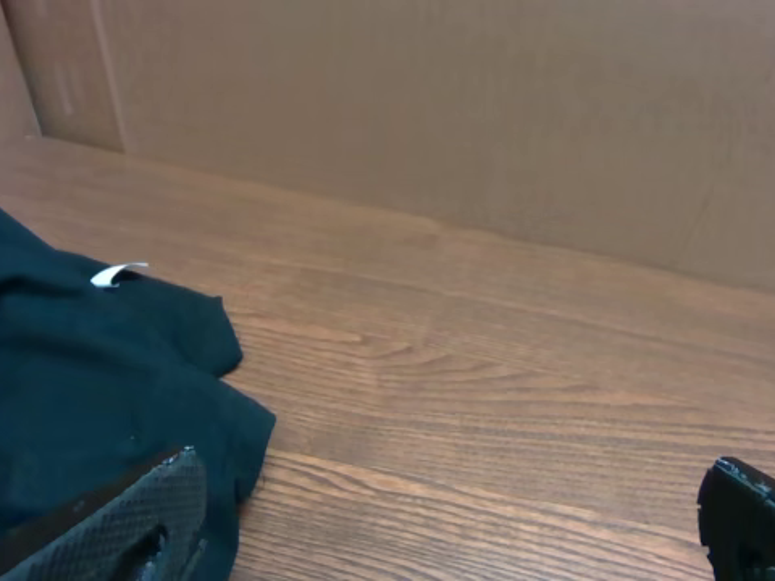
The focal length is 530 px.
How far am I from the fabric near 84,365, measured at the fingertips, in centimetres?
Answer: ~24.7 centimetres
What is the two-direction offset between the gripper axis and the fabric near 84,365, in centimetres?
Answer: 18.5 centimetres left, then 7.5 centimetres down
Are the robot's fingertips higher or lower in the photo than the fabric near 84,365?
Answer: lower
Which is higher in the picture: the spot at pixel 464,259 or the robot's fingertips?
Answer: the spot at pixel 464,259
